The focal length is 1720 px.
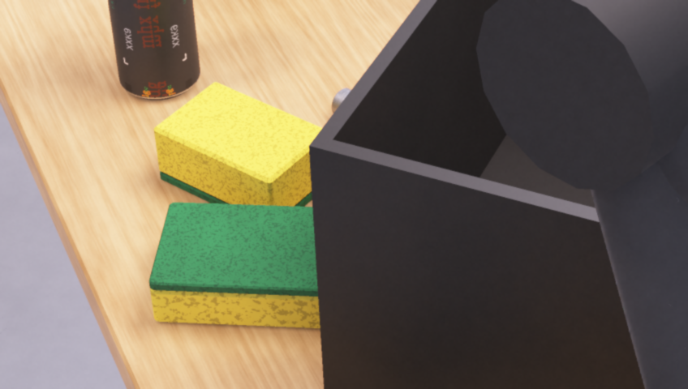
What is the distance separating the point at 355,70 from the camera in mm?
1126

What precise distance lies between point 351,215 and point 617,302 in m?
0.13

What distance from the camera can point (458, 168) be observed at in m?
0.99

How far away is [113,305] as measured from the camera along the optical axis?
0.96m

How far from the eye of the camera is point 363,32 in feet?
3.81

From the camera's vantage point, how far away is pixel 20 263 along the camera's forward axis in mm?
2093

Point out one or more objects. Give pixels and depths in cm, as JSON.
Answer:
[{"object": "sponge", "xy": [236, 266], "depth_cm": 93.8}]

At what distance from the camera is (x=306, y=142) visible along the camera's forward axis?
100.4 cm

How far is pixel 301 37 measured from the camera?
1157 mm

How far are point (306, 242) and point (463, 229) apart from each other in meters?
0.18

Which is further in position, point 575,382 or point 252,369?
point 252,369

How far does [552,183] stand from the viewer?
3.365 feet

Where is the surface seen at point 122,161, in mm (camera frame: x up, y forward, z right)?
(20, 1061, -137)

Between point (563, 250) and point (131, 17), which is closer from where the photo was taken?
point (563, 250)

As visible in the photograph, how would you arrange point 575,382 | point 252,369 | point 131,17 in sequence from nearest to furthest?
point 575,382, point 252,369, point 131,17

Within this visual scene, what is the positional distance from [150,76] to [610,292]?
422mm

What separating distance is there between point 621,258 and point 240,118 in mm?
445

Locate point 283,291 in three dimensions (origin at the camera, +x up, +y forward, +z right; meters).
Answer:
(-0.052, 0.924, -0.032)
